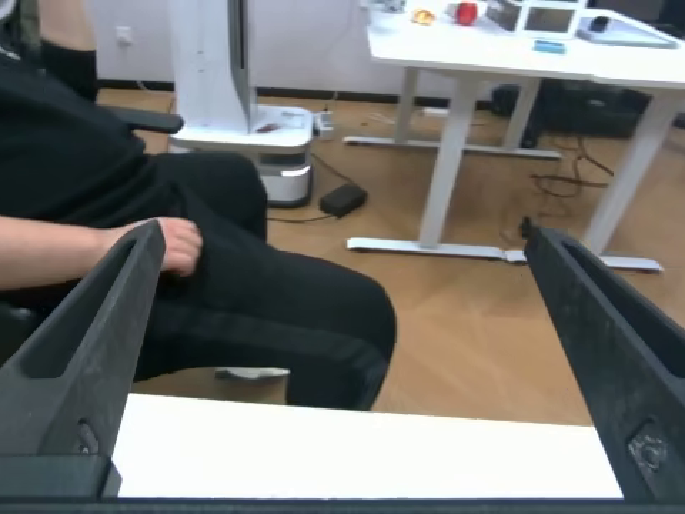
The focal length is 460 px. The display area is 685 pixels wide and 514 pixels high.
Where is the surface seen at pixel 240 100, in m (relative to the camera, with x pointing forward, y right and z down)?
(1.727, -0.390, -0.595)

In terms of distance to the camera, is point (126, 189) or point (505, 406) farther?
point (505, 406)

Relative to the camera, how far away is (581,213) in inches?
83.73

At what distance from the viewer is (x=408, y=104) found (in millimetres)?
2406

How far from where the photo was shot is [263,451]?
13.43 inches

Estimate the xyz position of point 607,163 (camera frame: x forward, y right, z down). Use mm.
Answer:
(2595, 1432, -509)

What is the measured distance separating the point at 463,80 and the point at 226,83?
0.851 metres

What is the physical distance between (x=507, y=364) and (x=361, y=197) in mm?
933

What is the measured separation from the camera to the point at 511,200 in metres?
2.156

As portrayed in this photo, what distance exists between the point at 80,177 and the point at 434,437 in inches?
21.16

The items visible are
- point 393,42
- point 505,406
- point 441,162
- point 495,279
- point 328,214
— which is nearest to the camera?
point 505,406

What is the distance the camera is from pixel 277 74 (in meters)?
3.026

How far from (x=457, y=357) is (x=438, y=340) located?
3.08 inches

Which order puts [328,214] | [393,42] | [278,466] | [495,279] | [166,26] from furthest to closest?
1. [166,26]
2. [328,214]
3. [495,279]
4. [393,42]
5. [278,466]

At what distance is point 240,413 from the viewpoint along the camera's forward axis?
364mm

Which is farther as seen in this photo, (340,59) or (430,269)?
(340,59)

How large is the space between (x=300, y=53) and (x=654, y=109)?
212.2 centimetres

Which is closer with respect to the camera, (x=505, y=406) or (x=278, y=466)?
(x=278, y=466)

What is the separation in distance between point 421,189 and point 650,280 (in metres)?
0.954

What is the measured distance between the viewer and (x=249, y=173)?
1029mm

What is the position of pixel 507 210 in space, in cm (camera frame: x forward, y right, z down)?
(208.1, 72.1, -20.5)

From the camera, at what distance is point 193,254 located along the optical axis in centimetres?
56.3

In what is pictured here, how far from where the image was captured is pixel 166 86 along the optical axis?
2.971 meters
